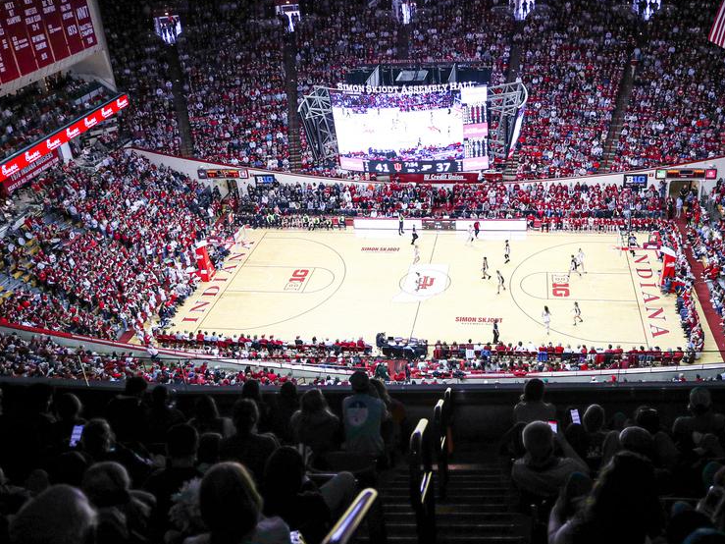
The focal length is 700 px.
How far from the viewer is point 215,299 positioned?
28592 mm

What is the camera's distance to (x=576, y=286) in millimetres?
26905

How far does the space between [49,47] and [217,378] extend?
20316 millimetres

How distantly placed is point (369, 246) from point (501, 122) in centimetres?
892

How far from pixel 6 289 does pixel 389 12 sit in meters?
25.3

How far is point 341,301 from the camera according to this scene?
27631mm

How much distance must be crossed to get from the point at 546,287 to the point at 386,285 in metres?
6.48

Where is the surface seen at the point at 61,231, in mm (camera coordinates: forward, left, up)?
(29290, 12179, 1660)

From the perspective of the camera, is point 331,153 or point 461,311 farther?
point 331,153

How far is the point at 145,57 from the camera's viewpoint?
40359 millimetres

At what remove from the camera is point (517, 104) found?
33030mm

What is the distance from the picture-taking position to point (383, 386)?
737 cm

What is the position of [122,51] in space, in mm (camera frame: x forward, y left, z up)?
(40071, 13406, 12354)

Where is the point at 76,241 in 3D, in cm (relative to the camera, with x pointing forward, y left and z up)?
(2893, 1145, 125)

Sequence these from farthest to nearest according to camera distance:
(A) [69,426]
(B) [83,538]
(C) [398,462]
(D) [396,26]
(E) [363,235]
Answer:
(D) [396,26], (E) [363,235], (C) [398,462], (A) [69,426], (B) [83,538]

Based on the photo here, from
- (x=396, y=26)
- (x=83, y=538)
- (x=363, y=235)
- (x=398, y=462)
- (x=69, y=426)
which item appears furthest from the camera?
(x=396, y=26)

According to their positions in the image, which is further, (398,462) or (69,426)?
(398,462)

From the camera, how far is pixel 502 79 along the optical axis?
35.6 meters

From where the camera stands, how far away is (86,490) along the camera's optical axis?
154 inches

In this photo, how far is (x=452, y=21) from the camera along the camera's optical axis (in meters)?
38.9

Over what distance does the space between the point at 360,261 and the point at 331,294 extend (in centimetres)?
305

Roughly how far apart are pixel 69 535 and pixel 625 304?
24.8m

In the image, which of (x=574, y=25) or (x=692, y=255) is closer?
(x=692, y=255)
